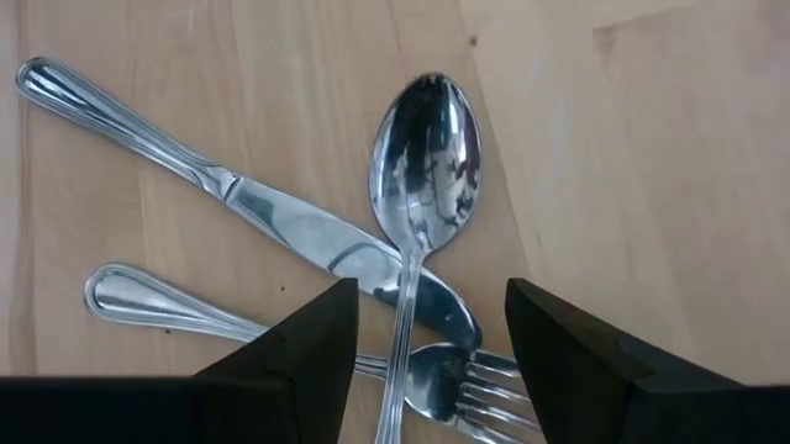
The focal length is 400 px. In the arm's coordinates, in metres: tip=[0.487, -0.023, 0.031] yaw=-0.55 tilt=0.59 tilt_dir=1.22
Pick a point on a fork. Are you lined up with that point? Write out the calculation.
Fork: pixel (463, 369)
Where the gripper would land: (438, 296)
Error right in the image ≈ 0.007 m
Error up in the image ≈ -0.024 m
Image right, in the arm's axes = (cos(yaw), sin(yaw)) = (cos(-0.55), sin(-0.55)) = (0.853, -0.523)
Image up, in the arm's axes = (-sin(yaw), cos(yaw)) = (0.523, 0.853)
Move = error right * image right + error up * image up = 0.007 * (0.853, -0.523) + (-0.024) * (0.523, 0.853) = (-0.007, -0.024) m
Goal = tip + move = (0.487, -0.023) + (-0.007, -0.024) = (0.480, -0.047) m
Distance to move = sqrt((-0.007)^2 + (-0.024)^2) = 0.025 m
Lined up (within 0.02 m)? 0.025 >= 0.02, so no
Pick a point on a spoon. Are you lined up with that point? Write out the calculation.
Spoon: pixel (426, 162)
Where the gripper would land: (438, 296)
Error right in the image ≈ -0.003 m
Error up in the image ≈ 0.043 m
Image right, in the arm's axes = (cos(yaw), sin(yaw)) = (cos(-0.55), sin(-0.55)) = (0.853, -0.523)
Image up, in the arm's axes = (-sin(yaw), cos(yaw)) = (0.523, 0.853)
Move = error right * image right + error up * image up = -0.003 * (0.853, -0.523) + 0.043 * (0.523, 0.853) = (0.020, 0.038) m
Goal = tip + move = (0.487, -0.023) + (0.020, 0.038) = (0.507, 0.015) m
Distance to move = sqrt(0.020^2 + 0.038^2) = 0.043 m
Lined up (within 0.02 m)? 0.043 >= 0.02, so no
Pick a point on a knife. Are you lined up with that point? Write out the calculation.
Knife: pixel (261, 216)
Where the gripper would land: (438, 296)
Error right in the image ≈ -0.065 m
Error up in the image ≈ 0.029 m
Image right, in the arm's axes = (cos(yaw), sin(yaw)) = (cos(-0.55), sin(-0.55)) = (0.853, -0.523)
Image up, in the arm's axes = (-sin(yaw), cos(yaw)) = (0.523, 0.853)
Move = error right * image right + error up * image up = -0.065 * (0.853, -0.523) + 0.029 * (0.523, 0.853) = (-0.040, 0.059) m
Goal = tip + move = (0.487, -0.023) + (-0.040, 0.059) = (0.447, 0.036) m
Distance to move = sqrt((-0.040)^2 + 0.059^2) = 0.071 m
Lined up (within 0.02 m)? 0.071 >= 0.02, so no
